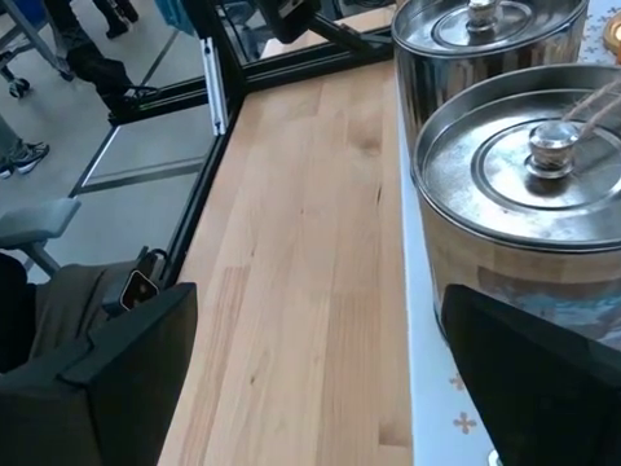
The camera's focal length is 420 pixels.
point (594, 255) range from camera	3.9 inches
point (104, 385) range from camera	2.4 inches
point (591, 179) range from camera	4.4 inches
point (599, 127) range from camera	4.8 inches
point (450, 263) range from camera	5.0 inches
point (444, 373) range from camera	6.9 inches
